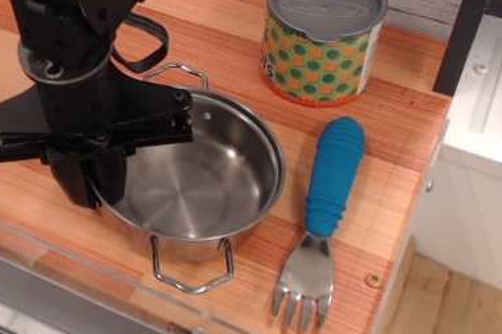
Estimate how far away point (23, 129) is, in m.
0.370
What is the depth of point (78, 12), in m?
0.311
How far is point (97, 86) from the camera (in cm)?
34.6
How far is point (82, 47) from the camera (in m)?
0.324
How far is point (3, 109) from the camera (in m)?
0.379
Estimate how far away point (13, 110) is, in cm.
37.8
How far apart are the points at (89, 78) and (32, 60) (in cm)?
2.6
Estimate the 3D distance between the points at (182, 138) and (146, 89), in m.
0.032
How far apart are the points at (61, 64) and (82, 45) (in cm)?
1.4
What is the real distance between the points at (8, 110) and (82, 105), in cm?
4.3
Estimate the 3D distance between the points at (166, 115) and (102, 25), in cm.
8.9
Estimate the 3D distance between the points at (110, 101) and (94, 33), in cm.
5.8
